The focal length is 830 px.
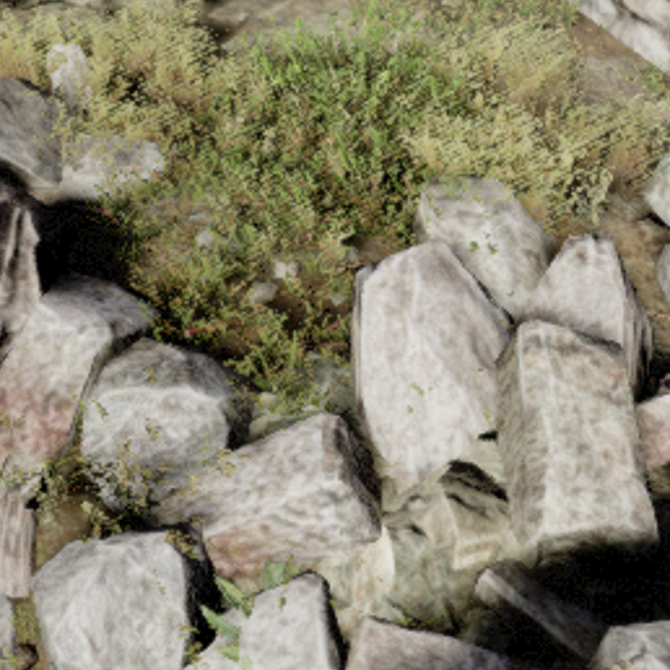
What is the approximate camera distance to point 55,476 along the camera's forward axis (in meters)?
2.12

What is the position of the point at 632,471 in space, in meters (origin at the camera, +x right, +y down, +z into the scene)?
(0.62, 0.26, 1.89)

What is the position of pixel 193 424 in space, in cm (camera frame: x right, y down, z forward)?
(-35, 20, 207)

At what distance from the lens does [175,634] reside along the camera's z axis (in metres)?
1.82

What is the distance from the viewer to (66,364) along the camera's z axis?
2005 mm

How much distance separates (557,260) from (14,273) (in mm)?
1529

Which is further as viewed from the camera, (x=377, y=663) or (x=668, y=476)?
(x=668, y=476)

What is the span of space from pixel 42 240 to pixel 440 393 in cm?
108

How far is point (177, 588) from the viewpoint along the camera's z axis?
1.84 metres

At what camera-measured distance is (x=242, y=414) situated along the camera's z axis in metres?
2.20

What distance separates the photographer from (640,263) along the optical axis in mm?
2738

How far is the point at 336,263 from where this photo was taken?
260 cm

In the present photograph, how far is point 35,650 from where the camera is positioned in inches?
73.4

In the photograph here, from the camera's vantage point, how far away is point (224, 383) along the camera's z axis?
2.17 metres

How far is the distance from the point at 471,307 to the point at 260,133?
113cm

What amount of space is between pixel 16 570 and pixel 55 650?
298 millimetres

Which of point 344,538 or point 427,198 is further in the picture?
point 427,198

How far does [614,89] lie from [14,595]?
9.32ft

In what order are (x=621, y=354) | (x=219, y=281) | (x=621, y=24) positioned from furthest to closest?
(x=621, y=24)
(x=219, y=281)
(x=621, y=354)

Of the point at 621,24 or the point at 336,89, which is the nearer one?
the point at 336,89

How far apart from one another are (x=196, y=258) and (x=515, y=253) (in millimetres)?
953

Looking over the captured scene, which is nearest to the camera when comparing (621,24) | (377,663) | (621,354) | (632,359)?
(377,663)

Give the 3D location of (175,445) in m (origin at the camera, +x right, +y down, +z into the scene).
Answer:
(-0.39, 0.25, 2.06)
